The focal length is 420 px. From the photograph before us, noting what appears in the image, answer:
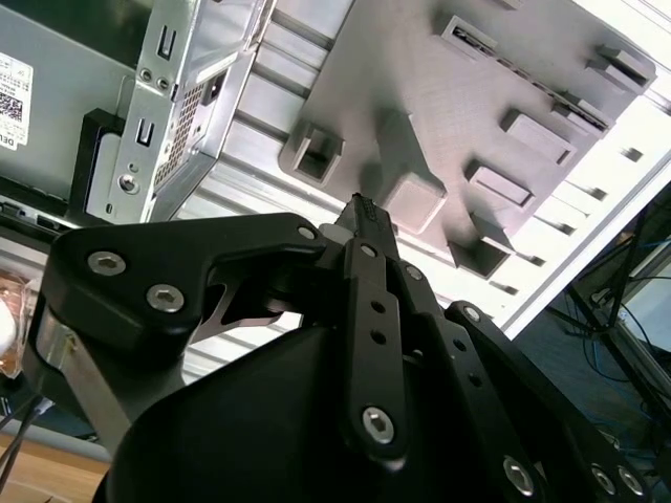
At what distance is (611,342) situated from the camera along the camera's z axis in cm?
104.4

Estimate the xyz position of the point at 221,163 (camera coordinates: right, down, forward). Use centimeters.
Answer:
(-9.7, -7.2, 35.7)

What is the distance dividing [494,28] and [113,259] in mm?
304

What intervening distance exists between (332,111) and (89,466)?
882 millimetres

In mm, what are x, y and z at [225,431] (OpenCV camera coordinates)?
(-16, 27, 61)

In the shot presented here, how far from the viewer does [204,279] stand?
0.09 m

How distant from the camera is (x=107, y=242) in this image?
8.2 centimetres

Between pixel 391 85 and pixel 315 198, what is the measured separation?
0.12 meters

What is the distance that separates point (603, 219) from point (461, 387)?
367mm

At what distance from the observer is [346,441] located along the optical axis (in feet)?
0.20

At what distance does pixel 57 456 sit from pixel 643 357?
1.49 metres

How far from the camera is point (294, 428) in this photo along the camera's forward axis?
0.07 m

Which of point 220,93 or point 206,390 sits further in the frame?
point 220,93

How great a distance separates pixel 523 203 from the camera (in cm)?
34.6

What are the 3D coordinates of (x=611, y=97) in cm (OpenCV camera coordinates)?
(20.9, -11.3, 31.0)

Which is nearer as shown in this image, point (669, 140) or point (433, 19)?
point (433, 19)

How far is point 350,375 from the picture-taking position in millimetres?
73

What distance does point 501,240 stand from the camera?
345 millimetres

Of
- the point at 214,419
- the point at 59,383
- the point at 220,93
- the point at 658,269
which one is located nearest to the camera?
the point at 214,419

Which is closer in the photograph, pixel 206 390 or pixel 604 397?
pixel 206 390

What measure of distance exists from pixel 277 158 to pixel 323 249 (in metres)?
0.24

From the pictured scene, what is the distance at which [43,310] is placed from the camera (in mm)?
80

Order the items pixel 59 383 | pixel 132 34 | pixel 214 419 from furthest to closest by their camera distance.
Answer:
pixel 132 34 > pixel 59 383 > pixel 214 419
